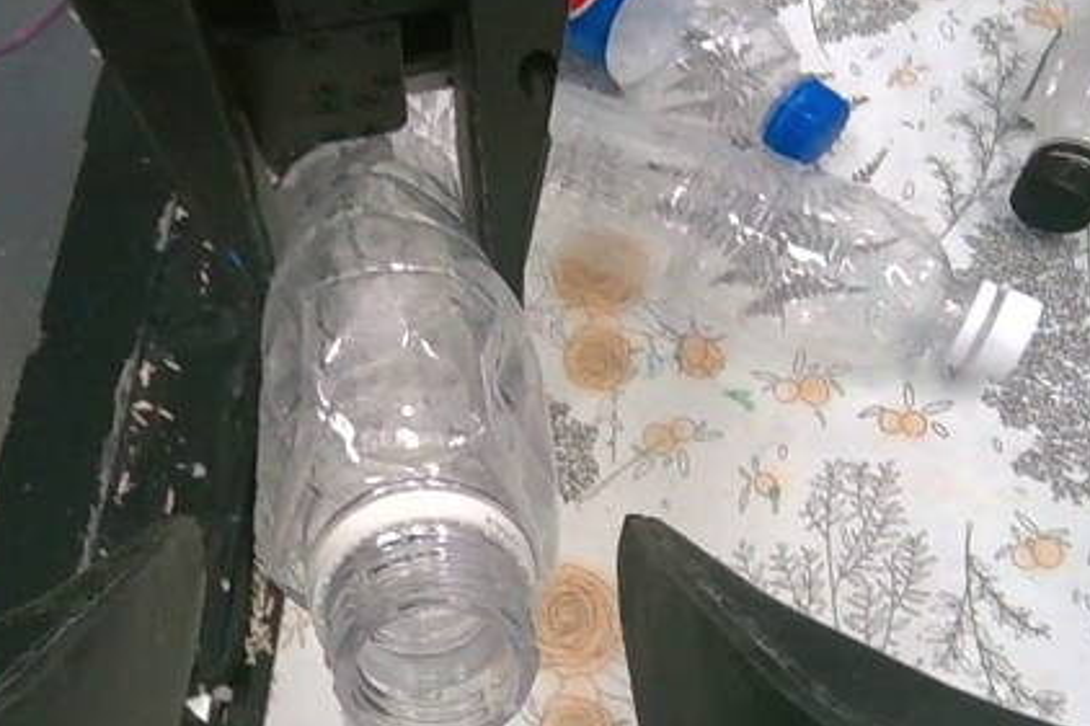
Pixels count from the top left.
Looking at the front of a transparency of this image, is the blue cap at <807, 122> on the left or right of the white cap at <1000, 321>?
left
If the white cap at <1000, 321> were nudged slightly to the right from the camera's view, would the white cap at <1000, 321> and the blue cap at <807, 122> end up further apart or closer together?
further apart
